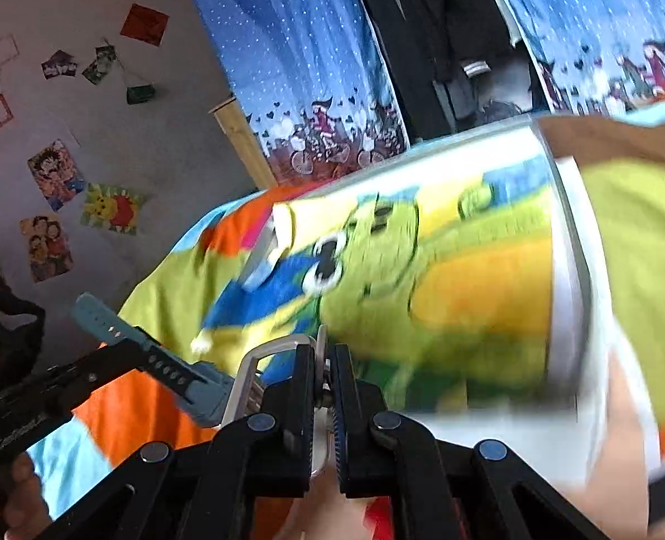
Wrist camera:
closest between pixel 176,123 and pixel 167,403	pixel 167,403
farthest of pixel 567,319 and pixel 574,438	pixel 567,319
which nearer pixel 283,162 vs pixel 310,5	pixel 310,5
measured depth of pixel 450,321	9.1 inches
